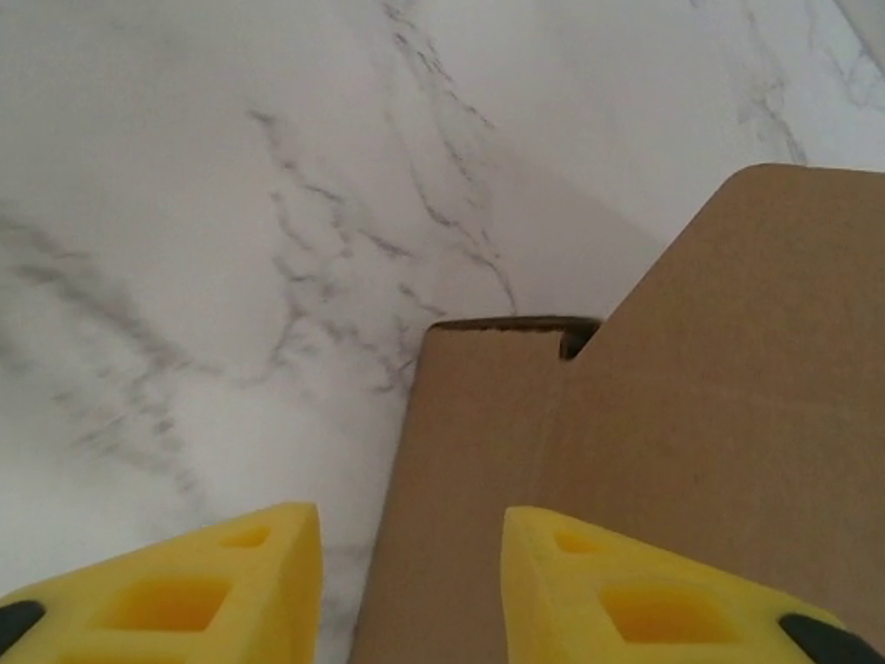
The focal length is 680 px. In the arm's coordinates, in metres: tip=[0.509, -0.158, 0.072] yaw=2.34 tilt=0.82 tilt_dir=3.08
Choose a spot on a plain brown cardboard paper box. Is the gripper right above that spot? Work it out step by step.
Plain brown cardboard paper box: pixel (760, 418)
Going straight down, the gripper lands at: (241, 467)
Error right in the picture ≈ 0.051 m
Error up in the picture ≈ 0.016 m
Picture right, in the arm's axes = (cos(yaw), sin(yaw)) = (cos(2.34), sin(2.34)) = (-0.696, 0.718)
Picture up, in the arm's axes = (-sin(yaw), cos(yaw)) = (-0.718, -0.696)
Move = error right * picture right + error up * picture up = 0.051 * (-0.696, 0.718) + 0.016 * (-0.718, -0.696) = (-0.047, 0.025) m
New position = tip + move = (0.509, -0.158) + (-0.047, 0.025) = (0.462, -0.133) m
Length of the move = sqrt((-0.047)^2 + 0.025^2) = 0.053 m
Lined up (within 0.02 m)? 0.053 >= 0.02, so no
